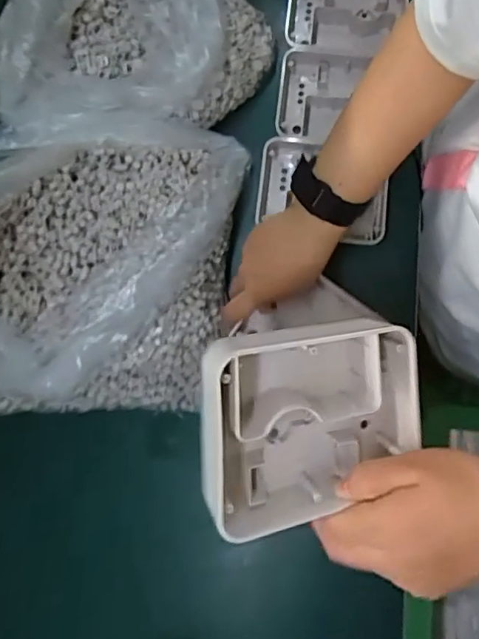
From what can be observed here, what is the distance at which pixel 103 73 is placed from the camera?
532mm

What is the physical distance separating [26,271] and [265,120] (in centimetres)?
27.6

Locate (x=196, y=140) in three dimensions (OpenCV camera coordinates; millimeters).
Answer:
(-42, -173, 488)

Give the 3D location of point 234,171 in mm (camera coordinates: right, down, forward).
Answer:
(-6, -145, 498)

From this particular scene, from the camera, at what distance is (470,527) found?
31.1 cm

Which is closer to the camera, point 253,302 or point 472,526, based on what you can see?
point 472,526

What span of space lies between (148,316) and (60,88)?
0.23m

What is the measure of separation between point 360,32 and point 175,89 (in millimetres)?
217

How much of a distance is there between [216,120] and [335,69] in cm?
13.9

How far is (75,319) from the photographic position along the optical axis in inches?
19.61

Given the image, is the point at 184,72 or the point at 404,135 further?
the point at 184,72

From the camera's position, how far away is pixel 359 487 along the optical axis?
33.4 centimetres

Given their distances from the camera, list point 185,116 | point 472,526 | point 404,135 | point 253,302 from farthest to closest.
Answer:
1. point 185,116
2. point 253,302
3. point 404,135
4. point 472,526

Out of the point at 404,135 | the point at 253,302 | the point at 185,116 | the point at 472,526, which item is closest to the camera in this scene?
the point at 472,526

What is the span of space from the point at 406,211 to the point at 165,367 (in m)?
0.32

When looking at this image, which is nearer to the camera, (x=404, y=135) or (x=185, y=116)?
(x=404, y=135)

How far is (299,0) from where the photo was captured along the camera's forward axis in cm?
51.3

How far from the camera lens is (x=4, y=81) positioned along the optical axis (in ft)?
1.59

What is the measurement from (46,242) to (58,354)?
0.389ft

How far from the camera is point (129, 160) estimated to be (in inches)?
19.86

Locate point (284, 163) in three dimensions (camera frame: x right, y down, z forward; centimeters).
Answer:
(4.6, -16.7, 53.7)

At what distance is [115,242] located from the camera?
1.668ft

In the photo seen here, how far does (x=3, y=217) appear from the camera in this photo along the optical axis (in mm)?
516
